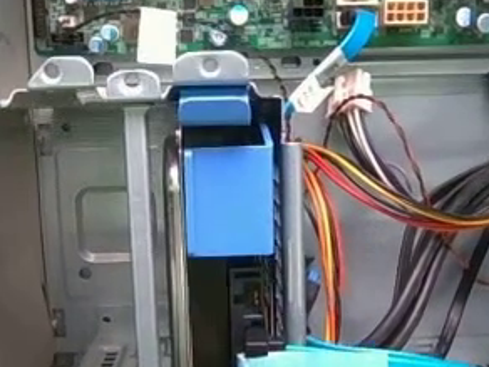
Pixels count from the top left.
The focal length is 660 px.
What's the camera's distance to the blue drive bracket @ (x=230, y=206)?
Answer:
15.8 centimetres
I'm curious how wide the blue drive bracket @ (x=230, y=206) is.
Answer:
2.1 centimetres
